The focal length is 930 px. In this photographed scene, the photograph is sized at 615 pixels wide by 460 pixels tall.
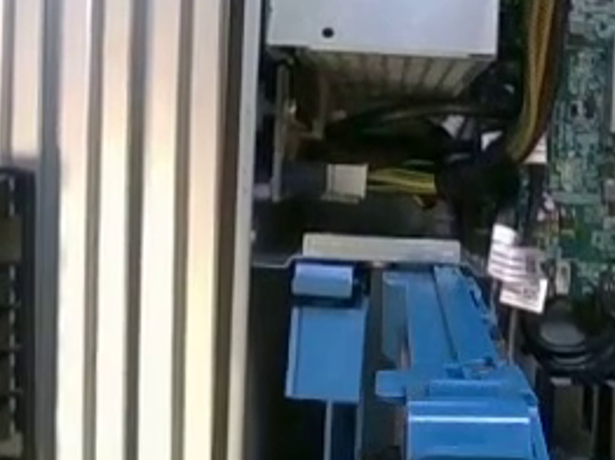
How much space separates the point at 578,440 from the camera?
1.061 ft

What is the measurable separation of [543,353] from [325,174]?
0.157 m

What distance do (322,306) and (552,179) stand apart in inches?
6.65

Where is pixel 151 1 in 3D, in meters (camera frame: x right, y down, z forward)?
(-0.070, -0.104, 0.425)

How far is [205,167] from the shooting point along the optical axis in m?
0.428

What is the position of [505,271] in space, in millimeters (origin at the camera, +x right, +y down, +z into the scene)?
(73, 15, 336)

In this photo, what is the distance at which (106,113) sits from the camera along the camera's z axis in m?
0.430

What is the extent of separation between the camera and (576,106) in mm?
387

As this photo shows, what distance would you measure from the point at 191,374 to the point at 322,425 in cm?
14.5

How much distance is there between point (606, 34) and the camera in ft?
1.263

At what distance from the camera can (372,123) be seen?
0.322 m

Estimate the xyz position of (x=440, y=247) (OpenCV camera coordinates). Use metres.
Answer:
(0.038, 0.005, 0.263)

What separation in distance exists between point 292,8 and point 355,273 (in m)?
0.076

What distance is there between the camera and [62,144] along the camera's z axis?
43.2cm

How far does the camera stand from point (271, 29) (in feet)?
0.822

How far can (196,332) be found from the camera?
17.04 inches
